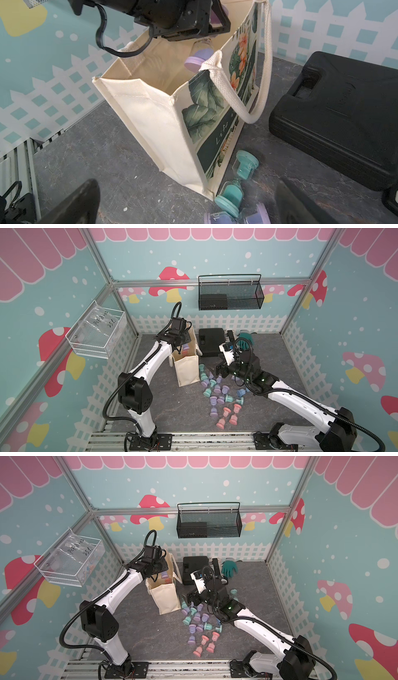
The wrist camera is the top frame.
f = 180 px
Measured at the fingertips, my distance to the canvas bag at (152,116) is 151 mm.
